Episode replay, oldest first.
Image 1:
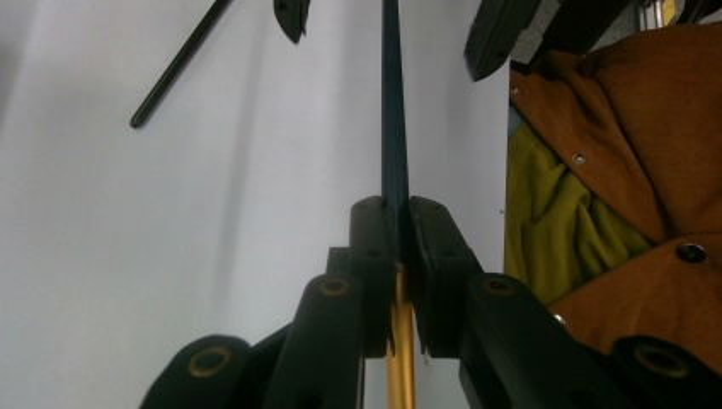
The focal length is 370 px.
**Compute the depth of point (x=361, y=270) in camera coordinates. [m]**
Approximately 0.079 m.

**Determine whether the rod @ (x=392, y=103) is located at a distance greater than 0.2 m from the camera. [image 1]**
No.

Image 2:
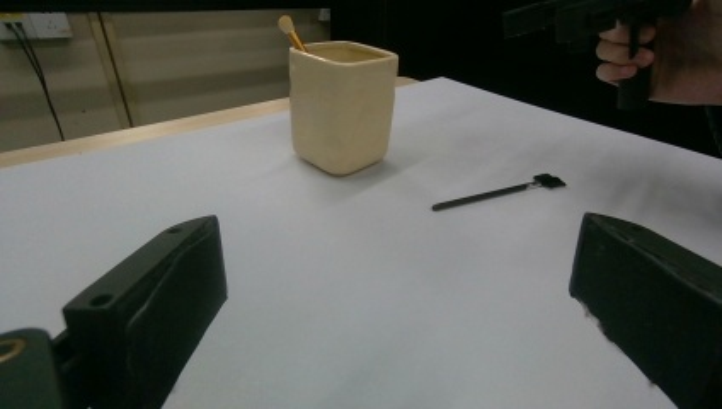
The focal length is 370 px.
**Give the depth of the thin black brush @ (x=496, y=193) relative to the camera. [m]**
Approximately 0.361 m.

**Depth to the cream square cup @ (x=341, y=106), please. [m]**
Approximately 0.322 m.

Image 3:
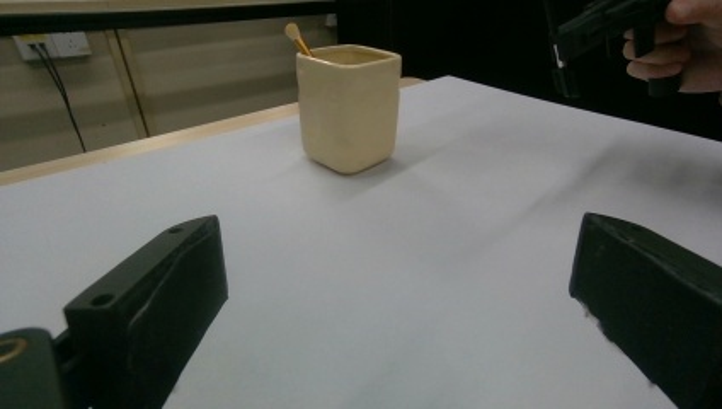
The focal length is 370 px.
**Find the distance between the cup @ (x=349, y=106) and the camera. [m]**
Approximately 0.334 m.

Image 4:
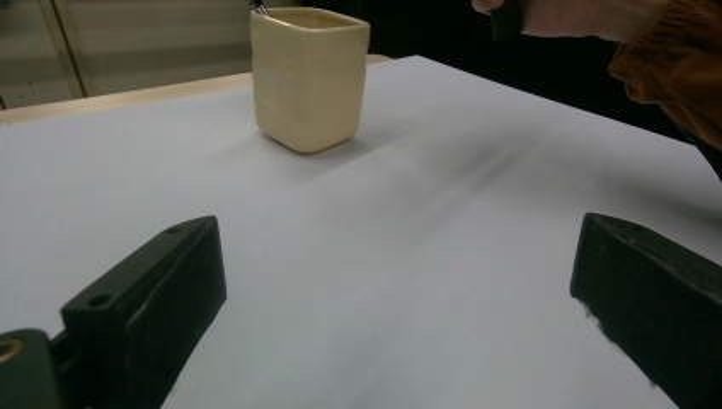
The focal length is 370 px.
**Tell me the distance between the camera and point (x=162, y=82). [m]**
Approximately 1.407 m.

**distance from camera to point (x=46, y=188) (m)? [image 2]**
Approximately 0.315 m.

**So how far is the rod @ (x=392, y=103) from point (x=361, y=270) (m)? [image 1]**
Approximately 0.068 m.

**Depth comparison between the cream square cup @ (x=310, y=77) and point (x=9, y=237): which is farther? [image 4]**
The cream square cup @ (x=310, y=77).

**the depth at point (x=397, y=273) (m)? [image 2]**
Approximately 0.261 m.

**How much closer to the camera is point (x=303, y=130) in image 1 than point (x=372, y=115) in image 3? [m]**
0.137 m.

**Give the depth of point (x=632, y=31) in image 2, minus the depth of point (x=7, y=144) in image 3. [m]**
-0.815 m.

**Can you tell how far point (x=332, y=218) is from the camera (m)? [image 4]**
Approximately 0.273 m.

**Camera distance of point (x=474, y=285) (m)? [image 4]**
Approximately 0.236 m.

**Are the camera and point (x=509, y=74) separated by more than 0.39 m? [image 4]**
Yes.

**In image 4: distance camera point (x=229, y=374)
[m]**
Approximately 0.171 m.

